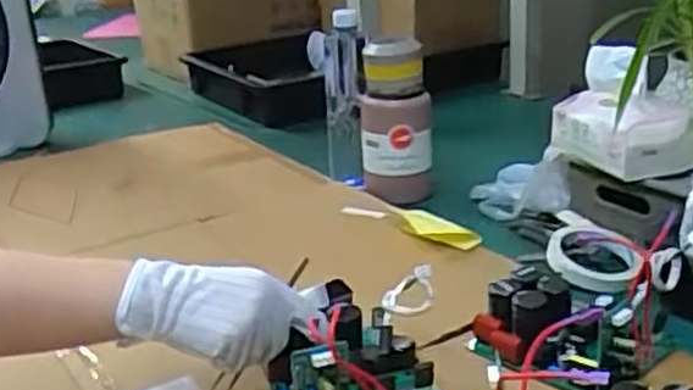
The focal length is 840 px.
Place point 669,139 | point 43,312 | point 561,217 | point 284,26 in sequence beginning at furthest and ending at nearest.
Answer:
point 284,26, point 561,217, point 669,139, point 43,312

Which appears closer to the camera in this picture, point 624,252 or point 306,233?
point 624,252

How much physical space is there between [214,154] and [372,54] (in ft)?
1.228

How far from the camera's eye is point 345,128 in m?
1.186

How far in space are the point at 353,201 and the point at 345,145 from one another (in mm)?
163

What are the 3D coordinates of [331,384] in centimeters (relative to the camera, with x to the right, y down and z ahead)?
(-1.1, 13.6, 60.0)

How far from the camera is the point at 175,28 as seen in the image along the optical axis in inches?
71.26

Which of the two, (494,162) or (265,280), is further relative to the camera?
(494,162)

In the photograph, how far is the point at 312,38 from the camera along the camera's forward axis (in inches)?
71.54

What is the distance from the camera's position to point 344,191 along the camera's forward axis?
110.6 centimetres

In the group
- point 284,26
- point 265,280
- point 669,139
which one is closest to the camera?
point 265,280

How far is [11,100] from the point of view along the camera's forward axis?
55.40 inches

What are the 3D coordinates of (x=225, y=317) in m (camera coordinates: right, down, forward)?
(-0.088, 0.089, 0.614)

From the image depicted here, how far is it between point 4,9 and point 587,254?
3.150ft

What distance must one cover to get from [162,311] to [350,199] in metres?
0.488

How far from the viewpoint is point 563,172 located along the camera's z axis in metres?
1.012

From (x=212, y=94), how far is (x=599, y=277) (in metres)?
1.038

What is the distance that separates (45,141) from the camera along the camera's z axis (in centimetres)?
143.5

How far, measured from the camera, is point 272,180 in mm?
1172

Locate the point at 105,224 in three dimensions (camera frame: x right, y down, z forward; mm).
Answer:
(-318, 40, 1121)

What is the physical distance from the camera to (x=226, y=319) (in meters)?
0.614

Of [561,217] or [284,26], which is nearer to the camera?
[561,217]

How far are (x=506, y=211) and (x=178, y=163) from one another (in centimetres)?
53.7
